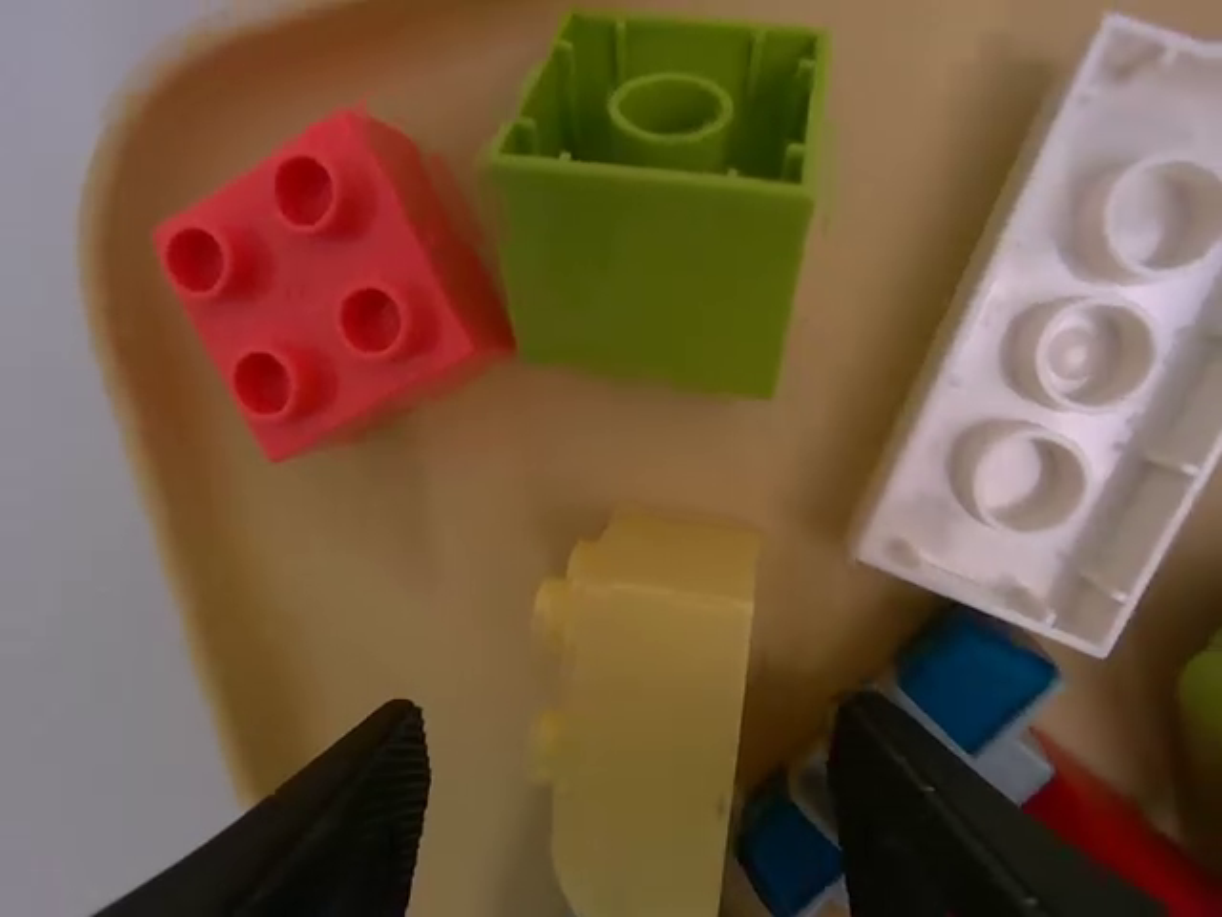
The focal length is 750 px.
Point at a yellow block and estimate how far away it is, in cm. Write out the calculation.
Location: (646, 619)
Opposite edges: (558, 708), (737, 727)
Apparent size = sqrt((737 - 558)**2 + (727 - 708)**2) = 180 px
Actual size ~ 2.0 cm
Depth = focal length * actual size / apparent size = 750 * 2.0 / 180 = 8.3 cm
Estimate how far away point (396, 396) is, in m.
0.096
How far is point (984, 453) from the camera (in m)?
0.086
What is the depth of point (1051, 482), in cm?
8.7
